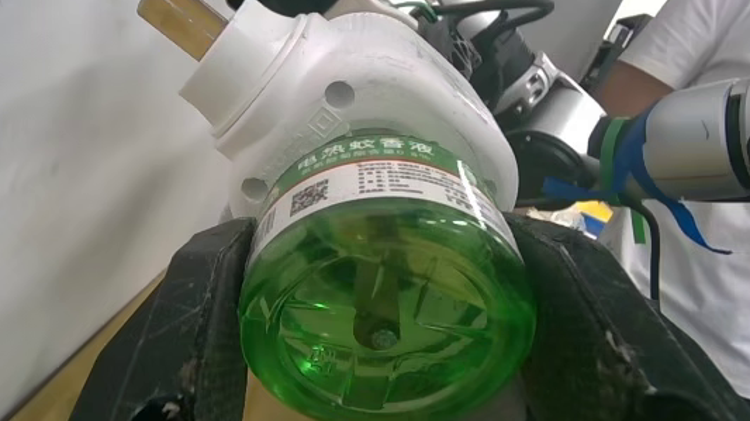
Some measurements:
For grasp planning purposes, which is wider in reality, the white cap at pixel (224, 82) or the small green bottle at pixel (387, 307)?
the small green bottle

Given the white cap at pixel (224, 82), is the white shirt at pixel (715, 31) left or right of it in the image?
right

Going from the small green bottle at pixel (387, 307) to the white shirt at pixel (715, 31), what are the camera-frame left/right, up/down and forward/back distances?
right by 56.4 centimeters, up by 24.7 centimeters and forward by 73.3 centimeters

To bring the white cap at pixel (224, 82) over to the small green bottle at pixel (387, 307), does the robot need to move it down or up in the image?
down

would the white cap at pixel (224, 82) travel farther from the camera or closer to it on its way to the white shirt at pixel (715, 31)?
farther

